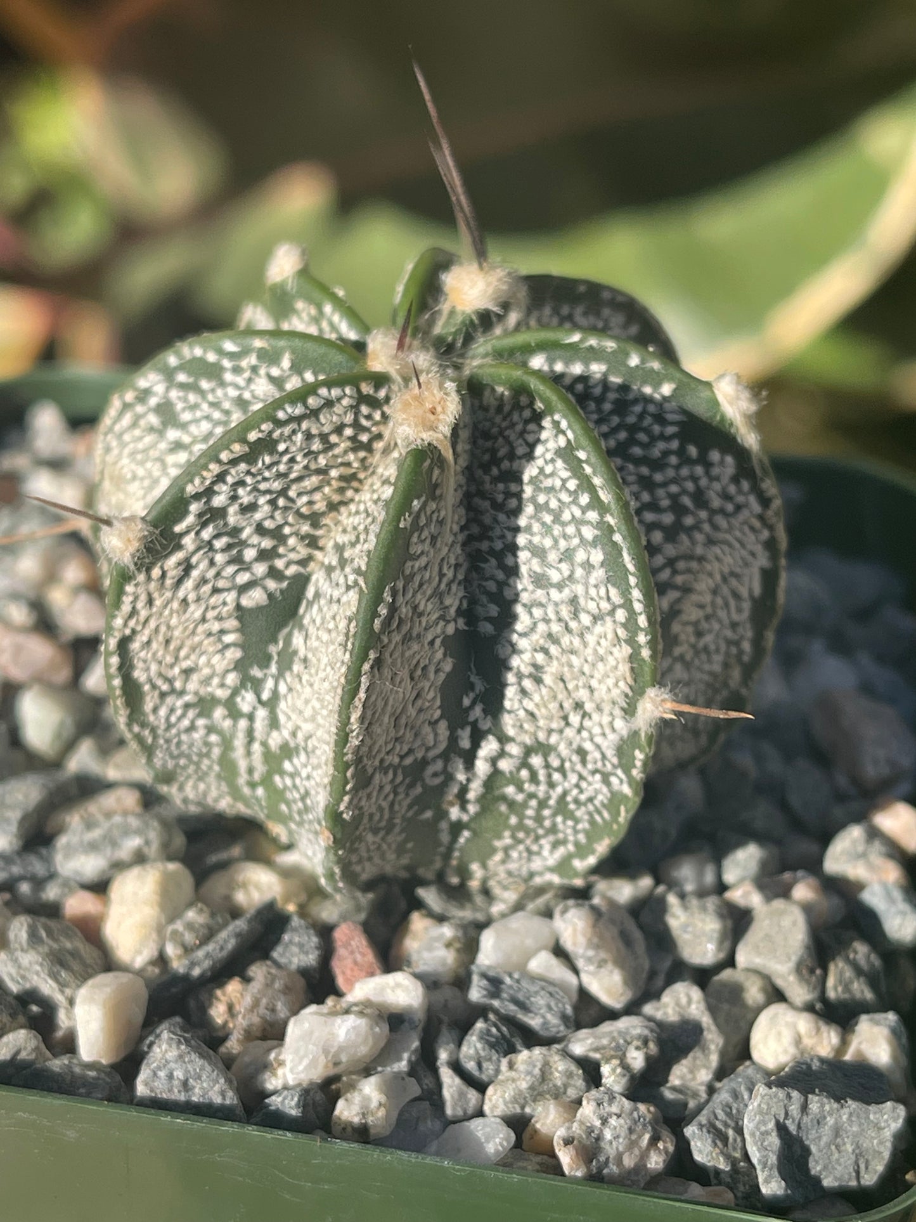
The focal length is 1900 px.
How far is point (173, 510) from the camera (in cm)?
14.8
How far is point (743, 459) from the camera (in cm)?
15.5
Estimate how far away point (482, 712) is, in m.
0.157
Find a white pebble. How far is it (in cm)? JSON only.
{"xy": [250, 888], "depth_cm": 16.9}
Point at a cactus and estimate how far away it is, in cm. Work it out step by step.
Pixel: (432, 569)
Endpoints: (108, 594), (780, 545)
Size in the image = sqrt((780 - 108)^2 + (594 - 545)^2) = 674 px
Actual size: about 5.4 cm
Distance from the camera = focal length * actual size / size in the image = 1900 * 5.4 / 674 = 15.2 cm
